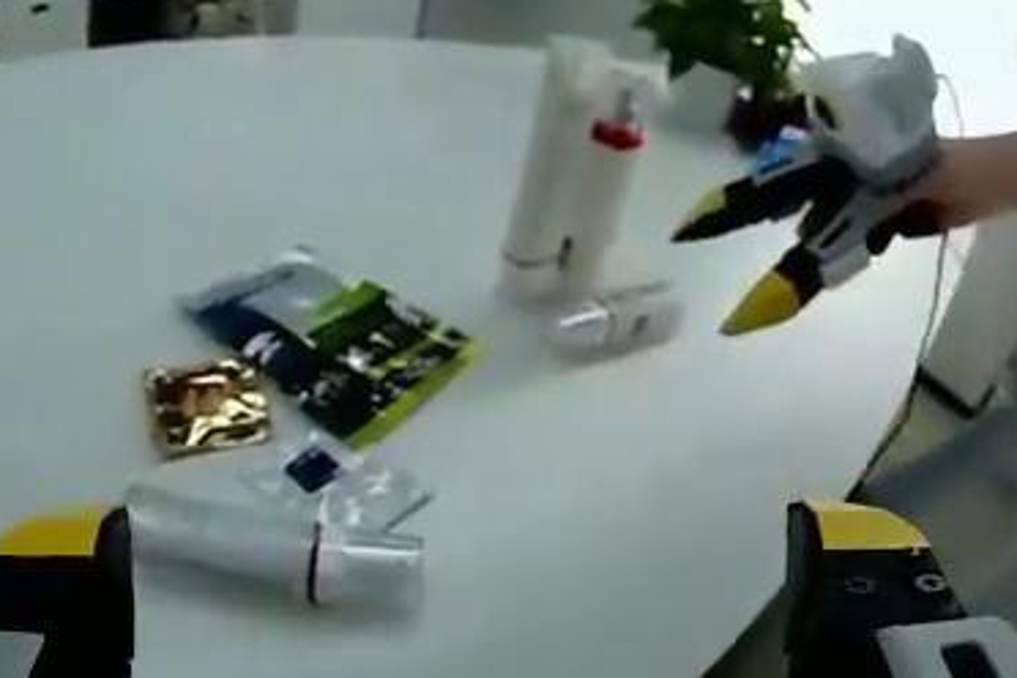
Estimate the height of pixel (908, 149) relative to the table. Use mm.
198mm.
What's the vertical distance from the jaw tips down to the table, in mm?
117mm.
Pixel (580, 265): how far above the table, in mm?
26mm.
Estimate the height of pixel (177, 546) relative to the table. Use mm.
25mm.
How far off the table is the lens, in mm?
224mm.
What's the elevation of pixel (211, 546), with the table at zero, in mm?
27mm.
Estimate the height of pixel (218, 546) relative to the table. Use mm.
27mm.
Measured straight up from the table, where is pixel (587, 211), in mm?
68mm.
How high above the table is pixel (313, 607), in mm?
0mm.
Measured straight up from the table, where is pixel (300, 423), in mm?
0mm.
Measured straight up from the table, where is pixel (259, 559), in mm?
26mm.
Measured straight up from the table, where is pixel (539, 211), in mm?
73mm.
